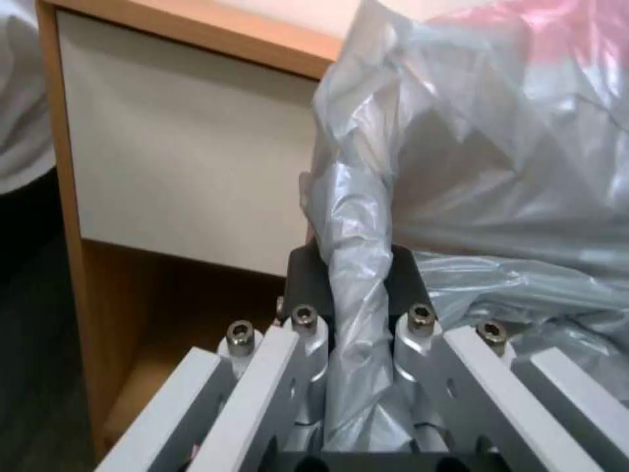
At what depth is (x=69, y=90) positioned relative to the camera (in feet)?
0.803

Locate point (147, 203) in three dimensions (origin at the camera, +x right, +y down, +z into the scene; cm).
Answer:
(-14.7, -2.1, 28.1)

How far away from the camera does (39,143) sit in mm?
331

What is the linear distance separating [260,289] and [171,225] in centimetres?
37.0

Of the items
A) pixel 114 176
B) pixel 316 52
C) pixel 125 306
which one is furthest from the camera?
pixel 125 306

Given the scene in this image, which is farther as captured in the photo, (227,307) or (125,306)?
(227,307)

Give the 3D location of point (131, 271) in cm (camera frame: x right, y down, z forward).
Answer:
(-24.2, 3.5, 42.0)

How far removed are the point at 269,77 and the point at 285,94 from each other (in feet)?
0.050

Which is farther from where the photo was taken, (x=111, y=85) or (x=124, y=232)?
(x=124, y=232)

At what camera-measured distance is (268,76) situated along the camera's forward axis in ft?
0.805

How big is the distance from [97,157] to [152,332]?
30.8cm

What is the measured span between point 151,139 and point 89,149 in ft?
0.172

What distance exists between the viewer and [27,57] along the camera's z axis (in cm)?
30.4

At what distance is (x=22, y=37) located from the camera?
0.294 meters

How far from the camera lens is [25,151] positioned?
0.313 metres

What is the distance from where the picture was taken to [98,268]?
334mm

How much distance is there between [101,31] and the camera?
231 millimetres

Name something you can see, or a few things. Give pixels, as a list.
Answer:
- garbage bag [357, 282]
